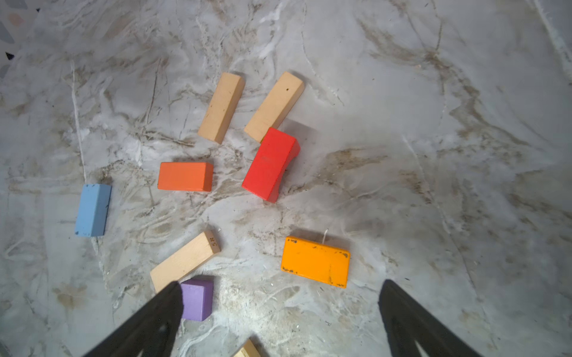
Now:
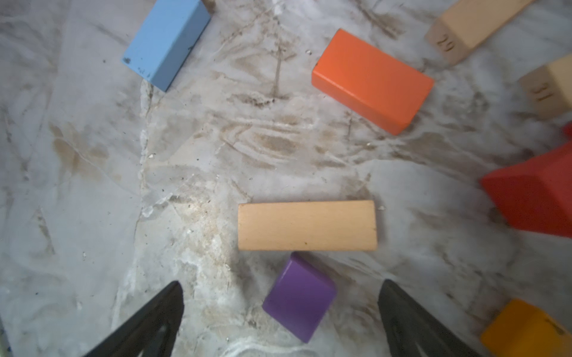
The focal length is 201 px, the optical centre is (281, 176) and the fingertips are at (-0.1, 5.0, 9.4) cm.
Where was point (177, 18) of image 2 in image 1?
[93, 198]
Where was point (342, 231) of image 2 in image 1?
[196, 254]
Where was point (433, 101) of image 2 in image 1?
[219, 165]
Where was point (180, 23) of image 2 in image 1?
[95, 200]
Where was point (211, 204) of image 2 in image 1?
[144, 279]
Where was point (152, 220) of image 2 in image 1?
[120, 307]
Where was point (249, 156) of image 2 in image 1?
[153, 242]
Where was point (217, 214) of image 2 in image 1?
[149, 283]
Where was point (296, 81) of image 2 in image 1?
[160, 192]
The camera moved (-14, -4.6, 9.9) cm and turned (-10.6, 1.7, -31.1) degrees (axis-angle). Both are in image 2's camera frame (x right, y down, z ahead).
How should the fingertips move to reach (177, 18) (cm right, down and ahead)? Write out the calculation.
Same point in image 1: (93, 198)
Lens distortion: small
Without the rotation = (93, 198) rotated by (10.6, -1.7, 31.1) degrees = (100, 53)
Disparity in x = 100 − 177 = -77 px
Pixels from centre = 100 − 281 = -181 px
Depth = (focal length × move right − pixels from centre × move ahead) / disparity = (201 × (-14) − (-181) × 9.9) / (-77) = (-2814 − (-1791.9)) / (-77) = -1022.1 / (-77) = 13.3 cm
Right of the camera ≈ -7.0 cm
Down from the camera ≈ -9.9 cm
Offset = (right, down, depth) − fingertips = (-7.0, -9.9, 13.3) − (-0.1, 5.0, 9.4) = (-6.9, -14.9, 3.9) cm
Between the fingers? no
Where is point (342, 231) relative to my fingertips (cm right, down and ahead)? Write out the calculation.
Same point in image 1: (196, 254)
Lens distortion: small
Without the rotation = (196, 254) rotated by (10.6, -1.7, 31.1) degrees = (174, 162)
Disparity in x = 174 − 342 = -168 px
Pixels from centre = 174 − 281 = -107 px
Depth = (focal length × move right − pixels from centre × move ahead) / disparity = (201 × (-14) − (-107) × 9.9) / (-168) = (-2814 − (-1059.3)) / (-168) = -1754.7 / (-168) = 10.4 cm
Right of the camera ≈ 3.1 cm
Down from the camera ≈ 2.6 cm
Offset = (right, down, depth) − fingertips = (3.1, 2.6, 10.4) − (-0.1, 5.0, 9.4) = (3.2, -2.4, 1.0) cm
Between the fingers? no
